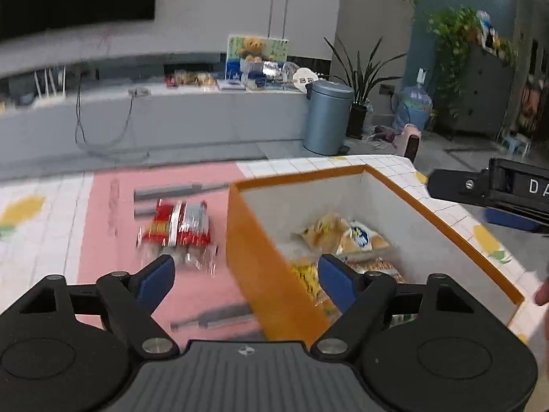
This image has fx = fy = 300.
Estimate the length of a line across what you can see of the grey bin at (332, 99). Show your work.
Real span ≈ 22.7 cm
Edge pixels: (307, 114), (347, 122)
Apparent span = √((347 - 307)² + (122 - 114)²) = 41 px
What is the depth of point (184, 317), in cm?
29.8
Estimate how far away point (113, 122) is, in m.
1.376
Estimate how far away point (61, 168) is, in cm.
131.8
